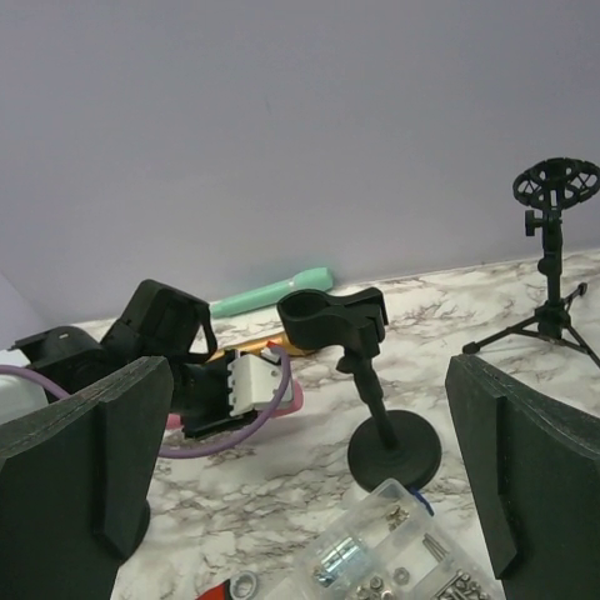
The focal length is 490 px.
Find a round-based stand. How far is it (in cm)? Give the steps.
Location: (413, 463)
Endpoints: (347, 452), (440, 447)
Apparent size = √((440 − 347)² + (452 − 447)²) = 93 px
Real size ≈ 10.9 cm
Distance from the camera = focal length × real size / apparent size = 490 × 10.9 / 93 = 57.4 cm
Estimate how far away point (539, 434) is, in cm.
8.5
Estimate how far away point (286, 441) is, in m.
0.639
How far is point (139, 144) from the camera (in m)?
0.752
